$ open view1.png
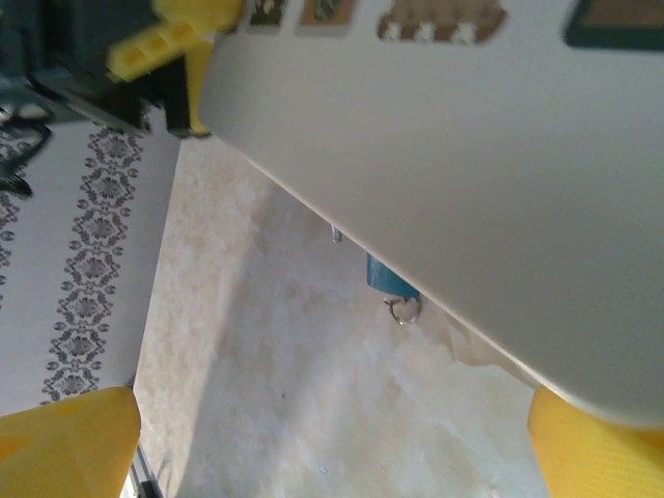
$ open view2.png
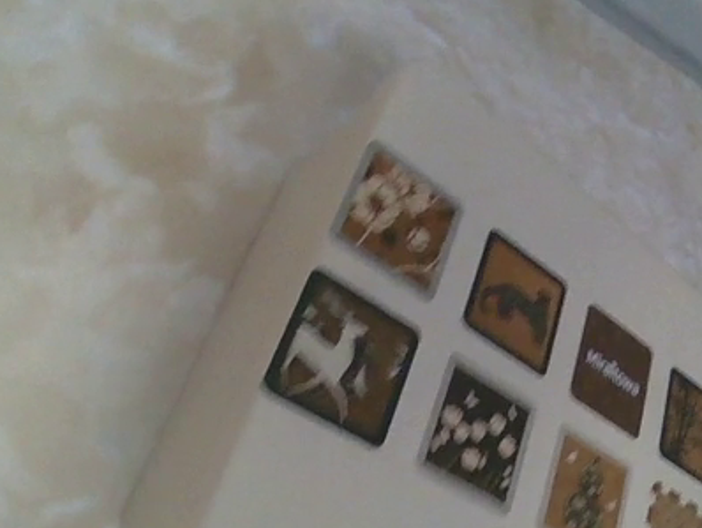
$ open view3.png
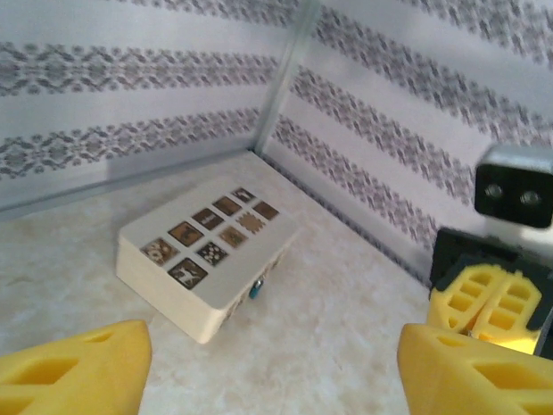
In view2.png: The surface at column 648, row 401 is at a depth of 10.0 inches.
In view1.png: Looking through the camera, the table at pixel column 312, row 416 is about 9.4 inches away.
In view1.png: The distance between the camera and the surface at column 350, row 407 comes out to 8.5 inches.
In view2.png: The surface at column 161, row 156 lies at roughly 10.8 inches from the camera.
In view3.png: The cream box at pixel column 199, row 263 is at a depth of 18.3 inches.
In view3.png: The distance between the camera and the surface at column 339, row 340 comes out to 22.0 inches.
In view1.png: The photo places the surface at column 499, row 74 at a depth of 2.8 inches.
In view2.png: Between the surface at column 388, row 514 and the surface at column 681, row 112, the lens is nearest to the surface at column 388, row 514.
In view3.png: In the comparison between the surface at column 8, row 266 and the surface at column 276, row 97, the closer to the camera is the surface at column 8, row 266.
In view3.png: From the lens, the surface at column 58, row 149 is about 21.9 inches away.
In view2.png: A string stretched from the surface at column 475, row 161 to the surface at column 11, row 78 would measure 6.4 inches.
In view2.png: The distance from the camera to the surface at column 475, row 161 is 9.4 inches.
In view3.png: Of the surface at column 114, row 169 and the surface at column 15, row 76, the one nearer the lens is the surface at column 15, row 76.
